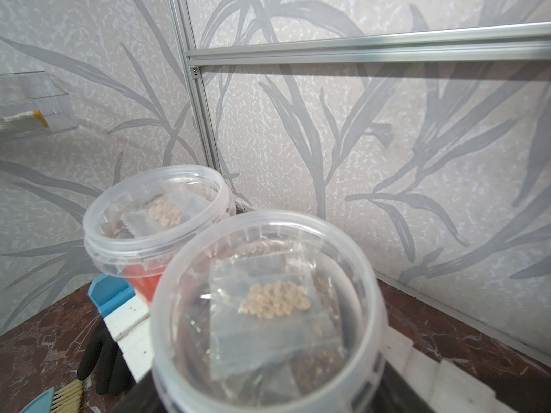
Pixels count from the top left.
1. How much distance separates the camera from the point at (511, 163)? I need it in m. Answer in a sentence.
Looking through the camera, the point at (511, 163) is about 0.314 m away.
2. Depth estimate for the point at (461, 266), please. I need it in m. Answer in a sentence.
The point at (461, 266) appears at a camera distance of 0.407 m.
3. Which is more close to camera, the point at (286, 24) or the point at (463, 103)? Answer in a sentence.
In the depth comparison of the point at (286, 24) and the point at (463, 103), the closer one is the point at (463, 103).
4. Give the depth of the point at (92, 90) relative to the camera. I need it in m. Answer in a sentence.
Measured from the camera, the point at (92, 90) is 0.491 m away.
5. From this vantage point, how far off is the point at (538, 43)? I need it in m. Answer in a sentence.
The photo places the point at (538, 43) at a depth of 0.237 m.
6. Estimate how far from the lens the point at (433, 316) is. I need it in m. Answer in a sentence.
The point at (433, 316) is at a depth of 0.415 m.
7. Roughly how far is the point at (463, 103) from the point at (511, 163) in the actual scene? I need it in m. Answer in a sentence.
A straight line from the point at (463, 103) to the point at (511, 163) would be 0.096 m long.
